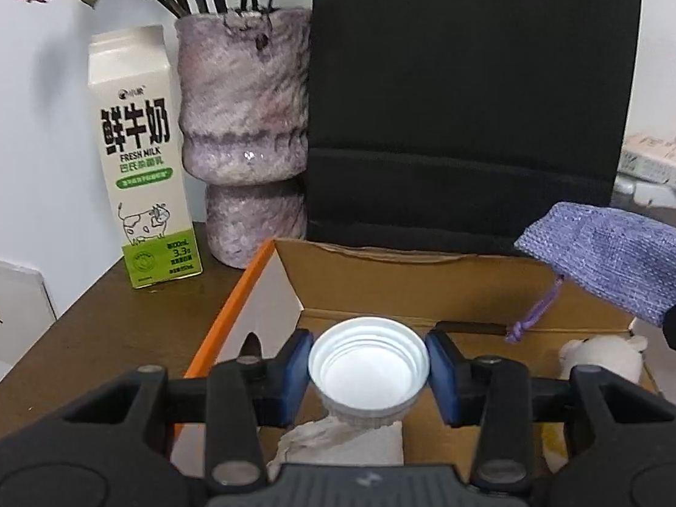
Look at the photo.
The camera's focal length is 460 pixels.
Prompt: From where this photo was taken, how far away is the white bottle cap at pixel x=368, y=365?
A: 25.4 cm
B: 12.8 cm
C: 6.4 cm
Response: B: 12.8 cm

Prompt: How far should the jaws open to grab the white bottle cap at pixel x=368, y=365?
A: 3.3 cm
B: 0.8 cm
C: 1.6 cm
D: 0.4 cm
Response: A: 3.3 cm

